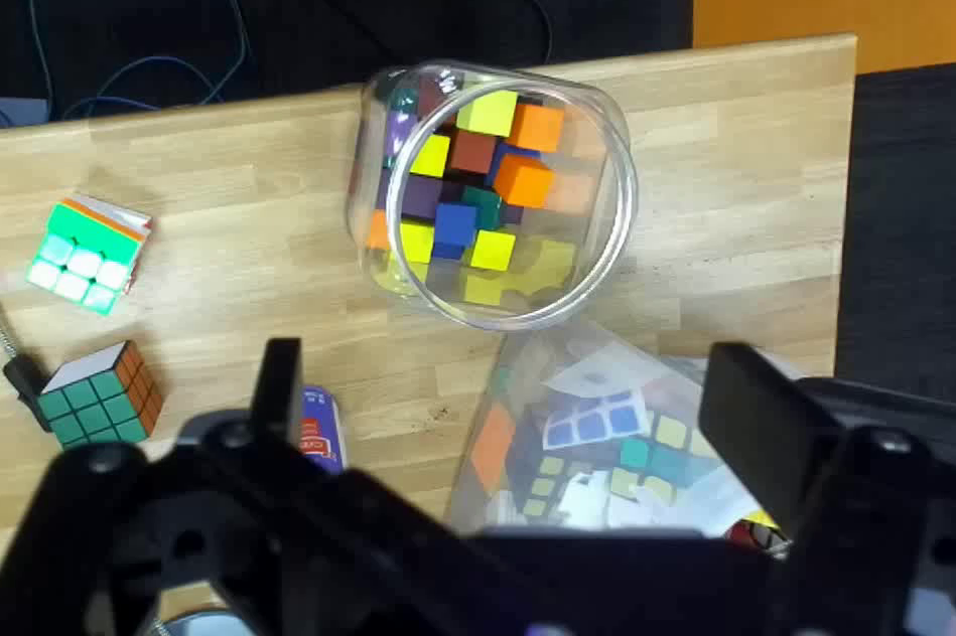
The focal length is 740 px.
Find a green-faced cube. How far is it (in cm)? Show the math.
Location: (100, 401)
Edge pixels: (51, 427), (151, 378)
Apparent size = √((151 − 51)² + (427 − 378)²) = 111 px
Actual size ≈ 7.1 cm
Distance = focal length × actual size / apparent size = 740 × 7.1 / 111 = 47.3 cm
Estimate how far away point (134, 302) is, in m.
0.53
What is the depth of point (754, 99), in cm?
54.1
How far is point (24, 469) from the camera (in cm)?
54.9
